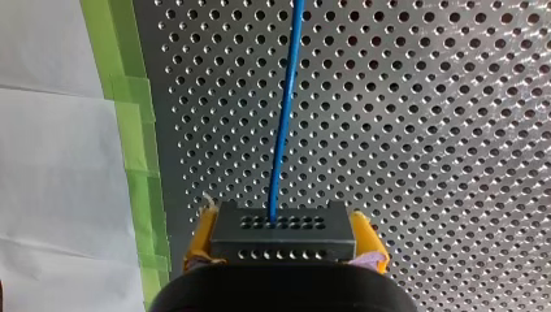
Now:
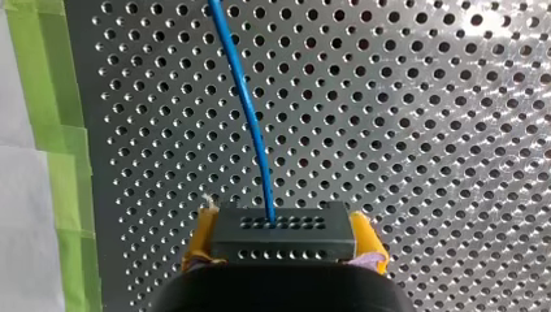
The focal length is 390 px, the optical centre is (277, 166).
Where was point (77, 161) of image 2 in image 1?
[141, 109]
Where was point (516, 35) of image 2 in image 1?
out of view
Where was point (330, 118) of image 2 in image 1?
[374, 64]
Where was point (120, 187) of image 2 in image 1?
[180, 132]
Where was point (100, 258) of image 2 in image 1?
[165, 194]
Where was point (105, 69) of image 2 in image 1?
[164, 23]
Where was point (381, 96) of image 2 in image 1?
[425, 41]
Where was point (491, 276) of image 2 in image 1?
[522, 210]
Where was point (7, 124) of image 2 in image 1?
[78, 76]
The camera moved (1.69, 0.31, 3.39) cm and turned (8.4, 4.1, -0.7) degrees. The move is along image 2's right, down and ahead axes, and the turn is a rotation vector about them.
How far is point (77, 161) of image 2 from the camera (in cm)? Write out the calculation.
Same point in image 1: (141, 109)
Lens distortion: small
Corrected for the turn = (141, 109) rotated by (-8.4, -4.1, 0.7) degrees = (111, 164)
Parallax in x = 111 - 77 = 34 px
Pixels from centre = 111 - 277 = -166 px
Depth = (focal length × move right - pixels from centre × move ahead) / parallax = (390 × 1.69 - (-166) × 3.39) / 34 = (659.1 - (-562.74)) / 34 = 1221.84 / 34 = 35.9 cm
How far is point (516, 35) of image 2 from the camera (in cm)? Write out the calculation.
Same point in image 1: out of view, so can't triangulate
Depth ≈ 29.1 cm
